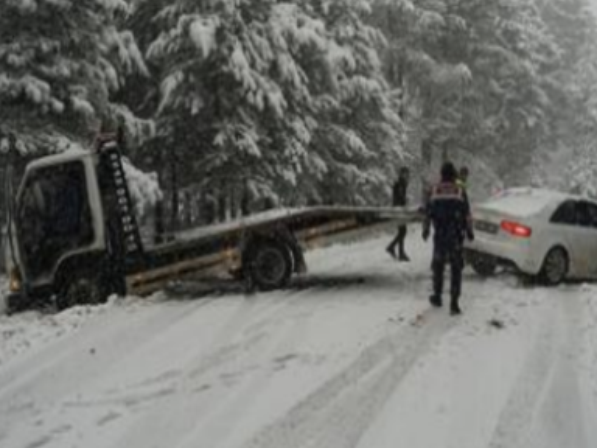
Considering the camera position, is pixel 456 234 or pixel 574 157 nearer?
pixel 456 234

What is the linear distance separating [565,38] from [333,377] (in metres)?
56.2

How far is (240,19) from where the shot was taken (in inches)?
769

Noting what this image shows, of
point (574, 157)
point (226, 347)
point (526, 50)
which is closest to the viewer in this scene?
point (226, 347)

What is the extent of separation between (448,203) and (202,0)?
10926 millimetres

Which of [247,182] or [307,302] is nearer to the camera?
[307,302]

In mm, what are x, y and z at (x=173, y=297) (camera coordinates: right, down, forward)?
(-1956, 1156, 12867)

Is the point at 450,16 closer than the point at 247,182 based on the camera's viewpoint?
No

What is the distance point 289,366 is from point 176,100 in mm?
11910

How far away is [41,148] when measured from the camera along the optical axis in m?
16.9

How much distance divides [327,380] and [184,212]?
19578mm

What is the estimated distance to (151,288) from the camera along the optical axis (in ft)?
41.9

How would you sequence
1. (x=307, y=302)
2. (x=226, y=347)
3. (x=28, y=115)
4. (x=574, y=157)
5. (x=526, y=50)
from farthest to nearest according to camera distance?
(x=574, y=157)
(x=526, y=50)
(x=28, y=115)
(x=307, y=302)
(x=226, y=347)

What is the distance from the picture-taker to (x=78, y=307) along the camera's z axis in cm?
1195

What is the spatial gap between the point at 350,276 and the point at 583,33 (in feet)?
174

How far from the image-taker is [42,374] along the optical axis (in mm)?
8784

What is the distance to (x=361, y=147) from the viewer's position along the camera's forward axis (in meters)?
22.9

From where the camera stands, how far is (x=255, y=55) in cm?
1957

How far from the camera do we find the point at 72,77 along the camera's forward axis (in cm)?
1745

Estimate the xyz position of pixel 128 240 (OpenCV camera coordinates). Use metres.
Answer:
(-2.64, 0.25, 12.78)

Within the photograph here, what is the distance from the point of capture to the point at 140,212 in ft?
55.6

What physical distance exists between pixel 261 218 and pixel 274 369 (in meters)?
5.29

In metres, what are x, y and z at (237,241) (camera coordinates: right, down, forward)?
(-0.97, 0.28, 12.95)
